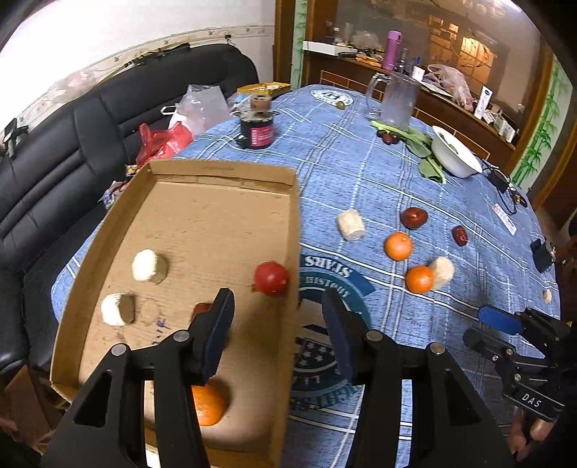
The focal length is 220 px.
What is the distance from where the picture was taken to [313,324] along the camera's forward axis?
19.0 cm

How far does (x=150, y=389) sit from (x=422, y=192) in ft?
1.457

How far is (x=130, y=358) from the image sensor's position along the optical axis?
6.1 cm

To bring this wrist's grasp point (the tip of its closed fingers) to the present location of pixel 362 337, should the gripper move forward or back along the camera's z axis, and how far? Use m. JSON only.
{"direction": "back", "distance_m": 0.054}

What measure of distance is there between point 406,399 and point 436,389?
0.519ft

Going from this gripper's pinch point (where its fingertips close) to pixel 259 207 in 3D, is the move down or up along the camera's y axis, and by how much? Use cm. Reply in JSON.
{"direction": "up", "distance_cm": 6.9}

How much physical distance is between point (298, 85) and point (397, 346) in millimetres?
1655

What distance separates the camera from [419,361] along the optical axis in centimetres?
6.2

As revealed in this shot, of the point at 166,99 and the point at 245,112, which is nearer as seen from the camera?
the point at 245,112

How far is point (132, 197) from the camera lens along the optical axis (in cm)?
23.3

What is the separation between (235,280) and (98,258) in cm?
15.3

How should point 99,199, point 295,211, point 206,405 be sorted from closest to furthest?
point 206,405
point 295,211
point 99,199

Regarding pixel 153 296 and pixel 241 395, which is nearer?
pixel 241 395

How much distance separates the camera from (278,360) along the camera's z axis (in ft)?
0.536

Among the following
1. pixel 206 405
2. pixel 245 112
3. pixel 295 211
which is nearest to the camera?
pixel 206 405

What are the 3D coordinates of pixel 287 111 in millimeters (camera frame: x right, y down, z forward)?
(20, -268, 427)

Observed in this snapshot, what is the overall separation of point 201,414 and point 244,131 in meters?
0.369

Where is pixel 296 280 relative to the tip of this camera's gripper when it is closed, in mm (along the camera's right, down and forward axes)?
(15, 1, 44)

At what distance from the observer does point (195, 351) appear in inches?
2.78

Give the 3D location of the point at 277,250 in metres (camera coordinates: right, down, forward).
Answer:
(0.000, 0.015, 0.231)

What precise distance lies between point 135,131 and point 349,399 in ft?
3.677

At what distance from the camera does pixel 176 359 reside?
0.062 meters

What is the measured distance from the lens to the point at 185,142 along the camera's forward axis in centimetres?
65.4

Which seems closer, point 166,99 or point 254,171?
point 254,171

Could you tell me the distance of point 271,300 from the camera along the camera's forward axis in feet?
0.643

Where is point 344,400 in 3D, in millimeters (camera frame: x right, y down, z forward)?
(58, 142, 146)

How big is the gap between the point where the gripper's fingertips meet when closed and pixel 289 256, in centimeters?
8.4
